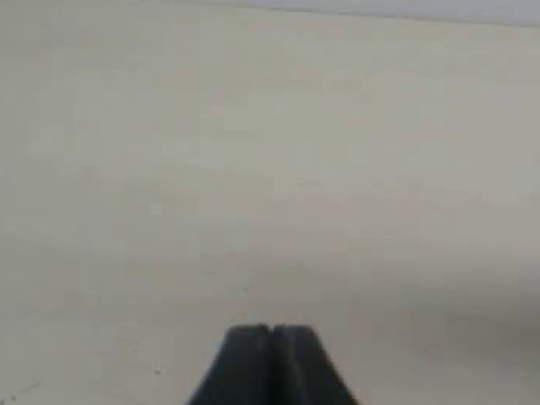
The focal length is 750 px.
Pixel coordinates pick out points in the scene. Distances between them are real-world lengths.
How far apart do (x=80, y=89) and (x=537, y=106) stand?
0.330 meters

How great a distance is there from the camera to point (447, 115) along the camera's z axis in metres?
0.534

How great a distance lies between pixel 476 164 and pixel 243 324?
207mm

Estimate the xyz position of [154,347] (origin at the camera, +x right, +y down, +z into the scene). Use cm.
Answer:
(-5.3, 6.7, 35.0)

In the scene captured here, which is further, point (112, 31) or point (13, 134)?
point (112, 31)

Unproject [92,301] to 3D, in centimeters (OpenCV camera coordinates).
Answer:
(-8.6, 4.8, 37.1)

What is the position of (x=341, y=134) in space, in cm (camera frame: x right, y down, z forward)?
(4.8, -4.6, 50.5)

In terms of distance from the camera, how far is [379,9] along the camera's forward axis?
65.7cm

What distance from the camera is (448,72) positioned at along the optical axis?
586 millimetres

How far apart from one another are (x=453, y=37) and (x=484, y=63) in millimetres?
49

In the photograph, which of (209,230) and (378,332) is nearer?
(378,332)

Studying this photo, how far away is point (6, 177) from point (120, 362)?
0.162 metres

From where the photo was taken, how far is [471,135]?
20.21 inches

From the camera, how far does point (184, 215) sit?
0.427 m

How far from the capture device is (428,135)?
20.09 inches

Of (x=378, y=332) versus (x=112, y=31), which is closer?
(x=378, y=332)

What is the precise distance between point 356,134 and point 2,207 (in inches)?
9.02

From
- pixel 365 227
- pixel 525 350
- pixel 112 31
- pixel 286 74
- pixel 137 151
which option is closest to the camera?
pixel 525 350

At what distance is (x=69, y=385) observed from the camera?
1.084 feet

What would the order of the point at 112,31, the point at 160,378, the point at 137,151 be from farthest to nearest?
the point at 112,31, the point at 137,151, the point at 160,378

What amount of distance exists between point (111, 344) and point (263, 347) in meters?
0.257

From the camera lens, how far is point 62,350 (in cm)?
34.5

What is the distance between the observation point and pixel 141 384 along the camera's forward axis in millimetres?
333
